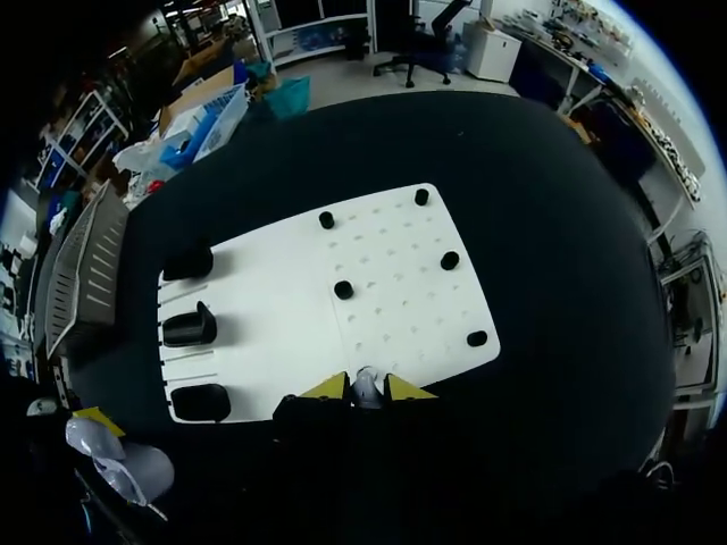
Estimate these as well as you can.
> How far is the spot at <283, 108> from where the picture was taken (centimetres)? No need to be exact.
88cm
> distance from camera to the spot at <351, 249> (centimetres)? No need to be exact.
18cm
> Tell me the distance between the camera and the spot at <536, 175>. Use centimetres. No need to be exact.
21cm
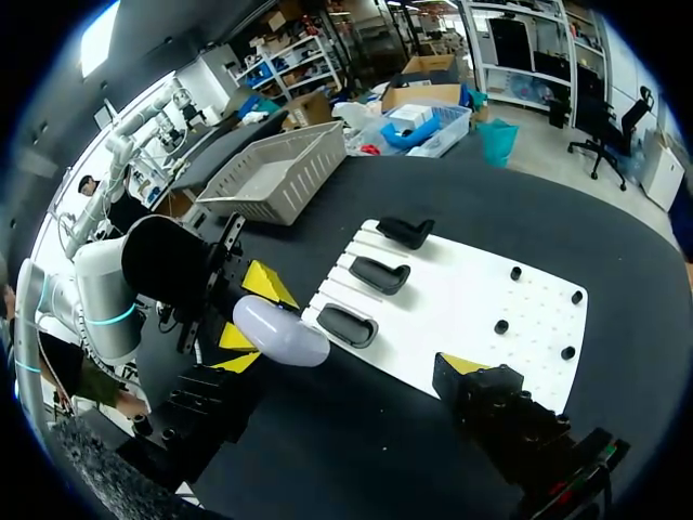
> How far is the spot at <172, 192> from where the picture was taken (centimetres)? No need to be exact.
137cm
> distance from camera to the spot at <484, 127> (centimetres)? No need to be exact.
87cm
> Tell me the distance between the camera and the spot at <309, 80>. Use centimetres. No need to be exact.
258cm
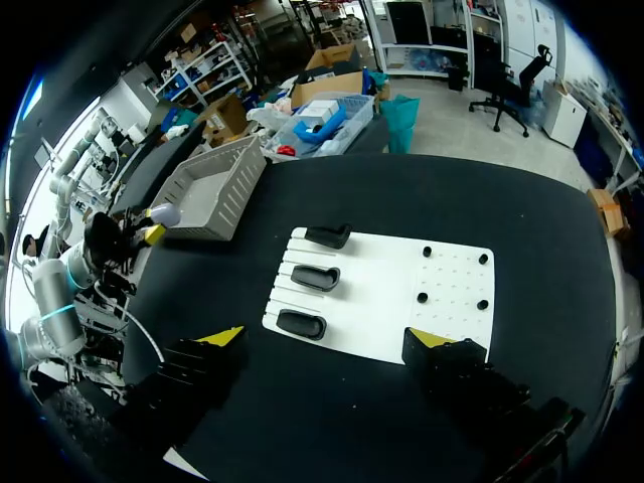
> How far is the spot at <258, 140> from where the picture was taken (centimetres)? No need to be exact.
40cm
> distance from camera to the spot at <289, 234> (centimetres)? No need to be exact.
34cm
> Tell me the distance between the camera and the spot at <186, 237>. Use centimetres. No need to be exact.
42cm
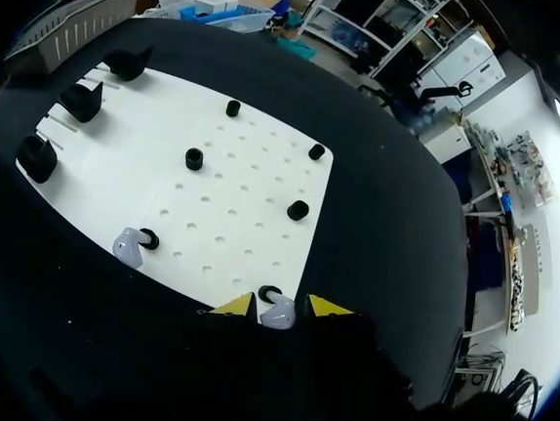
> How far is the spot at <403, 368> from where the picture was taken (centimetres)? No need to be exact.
15cm
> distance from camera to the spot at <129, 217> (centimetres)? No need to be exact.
11cm
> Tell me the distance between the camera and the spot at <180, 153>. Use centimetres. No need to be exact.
13cm
